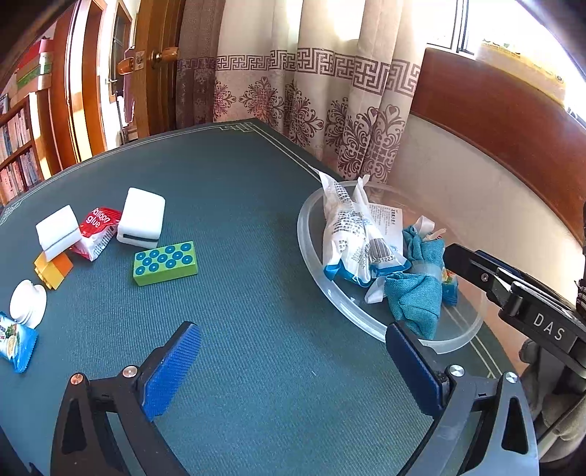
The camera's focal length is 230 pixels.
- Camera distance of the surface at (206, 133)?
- Estimated at 0.418 m.
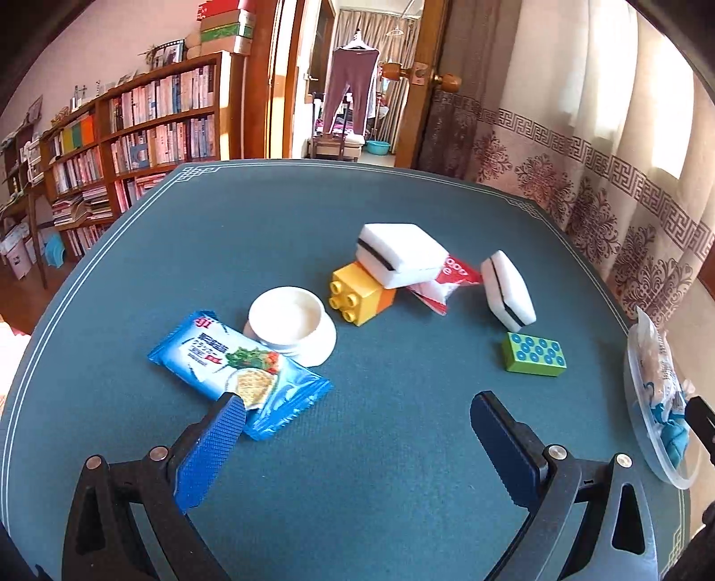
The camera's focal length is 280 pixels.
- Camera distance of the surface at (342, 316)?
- Estimated at 0.212 m.
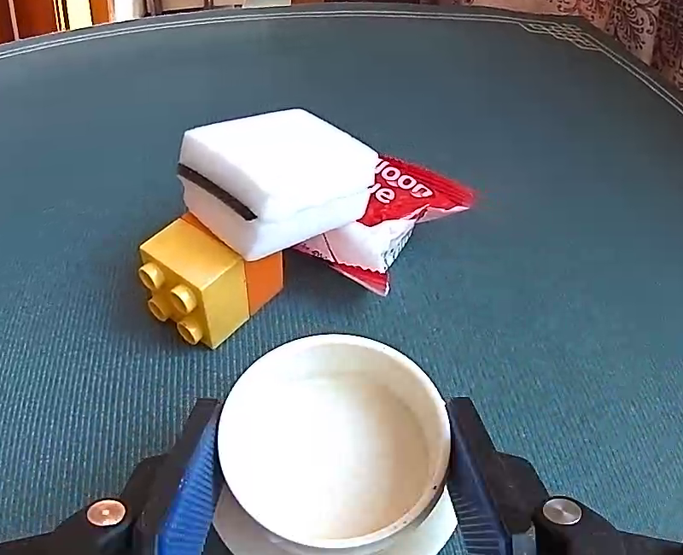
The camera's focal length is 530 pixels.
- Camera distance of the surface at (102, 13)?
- Estimated at 2.038 m.
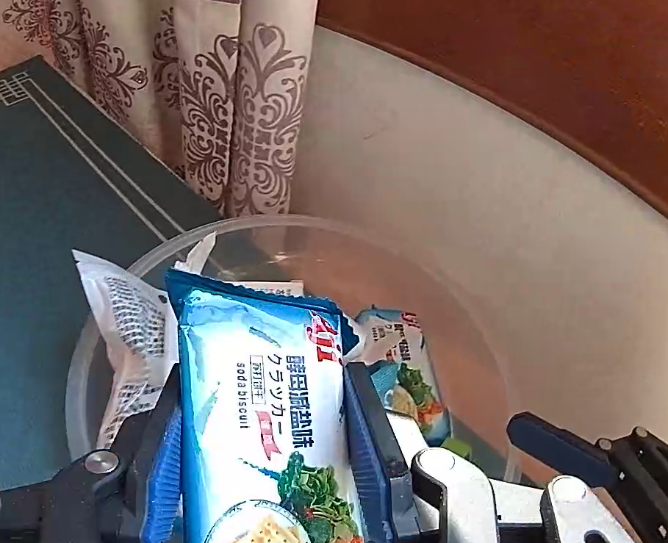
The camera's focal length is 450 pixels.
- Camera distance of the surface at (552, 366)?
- Estimated at 0.247 m.
